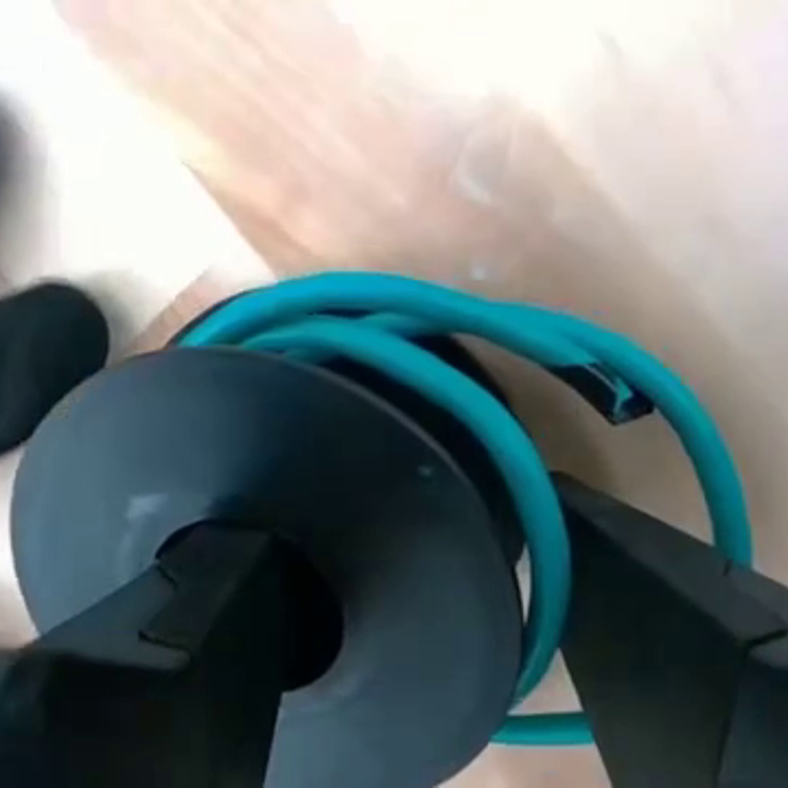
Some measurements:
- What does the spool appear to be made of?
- It looks like plastic.
- Is the black round spool near 272,515 on the left or right of the gripper as seen in the photo? Format: JSON
- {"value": "left"}
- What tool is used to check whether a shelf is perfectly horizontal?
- A spirit level.
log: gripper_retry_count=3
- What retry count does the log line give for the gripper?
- The log gives a gripper retry count of 3.
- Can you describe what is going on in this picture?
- Two dark gripper jaws reach in from the bottom, one of them at the center of a dark round spool. A teal cable is looped loosely around the spool, with one end showing a dark tip. They are above a pale brown surface, and part of another dark object shows at the left edge.
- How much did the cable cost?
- The photo can't show that.
